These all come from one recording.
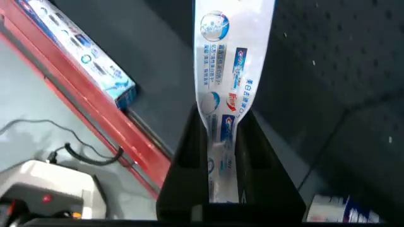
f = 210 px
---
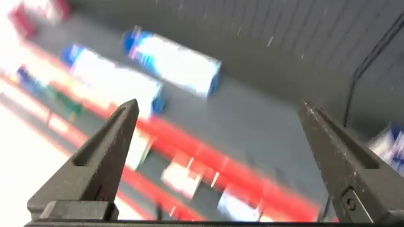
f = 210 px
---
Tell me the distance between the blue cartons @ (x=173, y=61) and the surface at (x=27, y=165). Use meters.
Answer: roughly 1.318 meters
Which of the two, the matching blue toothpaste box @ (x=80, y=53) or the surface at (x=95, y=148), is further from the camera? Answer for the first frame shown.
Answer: the surface at (x=95, y=148)
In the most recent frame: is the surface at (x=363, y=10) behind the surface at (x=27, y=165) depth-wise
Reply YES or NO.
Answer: NO
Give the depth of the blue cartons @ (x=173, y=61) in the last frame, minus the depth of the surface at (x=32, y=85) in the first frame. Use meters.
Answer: -0.678 meters
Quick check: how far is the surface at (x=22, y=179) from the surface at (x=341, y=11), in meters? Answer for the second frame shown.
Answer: roughly 1.552 meters
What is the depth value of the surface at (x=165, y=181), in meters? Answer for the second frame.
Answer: roughly 0.658 meters
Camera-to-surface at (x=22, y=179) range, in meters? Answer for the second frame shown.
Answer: roughly 1.135 meters
